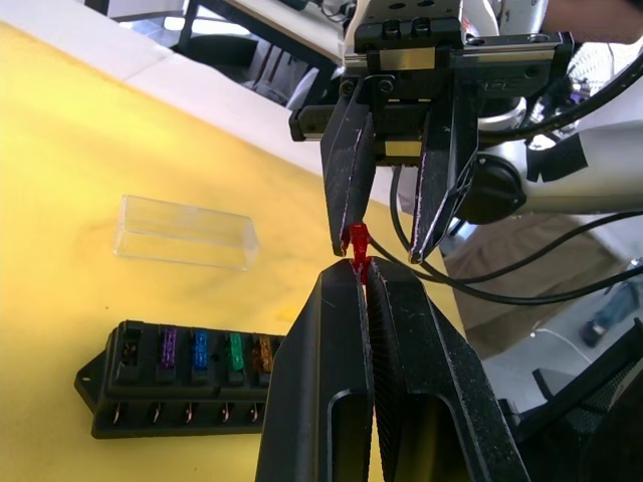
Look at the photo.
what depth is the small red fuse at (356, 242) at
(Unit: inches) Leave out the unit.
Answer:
3.9
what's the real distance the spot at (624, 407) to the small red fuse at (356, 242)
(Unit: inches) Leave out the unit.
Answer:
11.2
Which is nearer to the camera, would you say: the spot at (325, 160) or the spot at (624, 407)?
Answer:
spot at (325, 160)
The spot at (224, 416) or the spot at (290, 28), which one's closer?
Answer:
spot at (224, 416)
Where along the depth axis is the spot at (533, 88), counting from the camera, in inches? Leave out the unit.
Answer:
5.6
